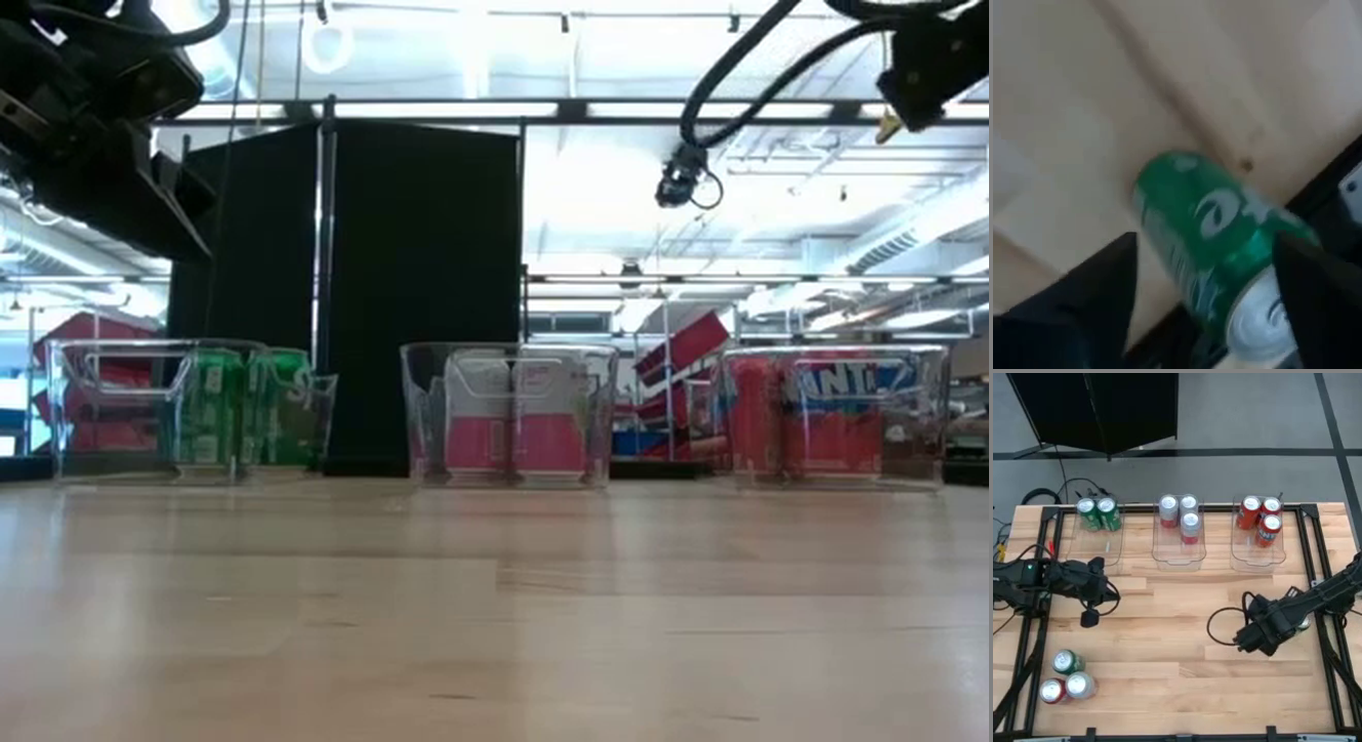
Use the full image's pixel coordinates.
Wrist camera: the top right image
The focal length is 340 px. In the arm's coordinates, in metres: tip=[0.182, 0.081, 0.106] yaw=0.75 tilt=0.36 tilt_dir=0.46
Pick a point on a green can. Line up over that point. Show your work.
Green can: pixel (1221, 251)
Where the gripper would land: (1119, 137)
Offset right in the image ≈ 0.019 m
Offset up in the image ≈ -0.021 m
Image right, in the arm's axes = (cos(yaw), sin(yaw)) = (cos(0.75), sin(0.75)) = (0.732, 0.682)
Image up, in the arm's axes = (-sin(yaw), cos(yaw)) = (-0.682, 0.732)
Move = offset right × image right + offset up × image up = 0.019 × (0.732, 0.682) + (-0.021) × (-0.682, 0.732) = (0.028, -0.002) m
New position = tip + move = (0.182, 0.081) + (0.028, -0.002) = (0.210, 0.079) m
Length of the move = √(0.028² + (-0.002)²) = 0.028 m
Already lined up (within 0.02 m)? 0.028 ≥ 0.02, so no
